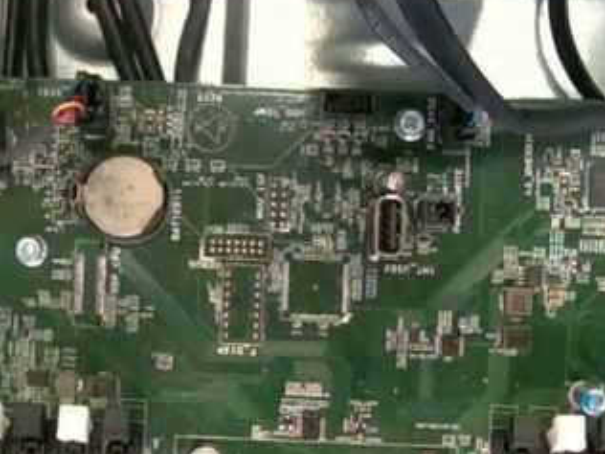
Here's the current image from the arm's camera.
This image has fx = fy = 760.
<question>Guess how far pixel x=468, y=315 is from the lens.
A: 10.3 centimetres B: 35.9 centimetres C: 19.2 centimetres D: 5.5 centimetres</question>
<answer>C</answer>
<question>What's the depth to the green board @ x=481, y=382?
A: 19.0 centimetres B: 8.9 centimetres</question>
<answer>A</answer>
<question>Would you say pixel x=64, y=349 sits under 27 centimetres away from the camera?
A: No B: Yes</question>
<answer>B</answer>
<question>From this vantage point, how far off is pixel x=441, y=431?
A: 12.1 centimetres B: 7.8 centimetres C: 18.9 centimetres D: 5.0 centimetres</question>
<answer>C</answer>
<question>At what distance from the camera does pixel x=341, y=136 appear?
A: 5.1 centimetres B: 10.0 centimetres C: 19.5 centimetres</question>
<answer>C</answer>
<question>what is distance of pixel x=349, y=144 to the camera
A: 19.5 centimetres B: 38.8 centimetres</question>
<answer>A</answer>
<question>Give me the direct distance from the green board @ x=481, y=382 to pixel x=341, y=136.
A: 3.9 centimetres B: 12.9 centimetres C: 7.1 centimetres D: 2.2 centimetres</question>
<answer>C</answer>
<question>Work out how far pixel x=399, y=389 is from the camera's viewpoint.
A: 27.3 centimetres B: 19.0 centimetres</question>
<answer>B</answer>
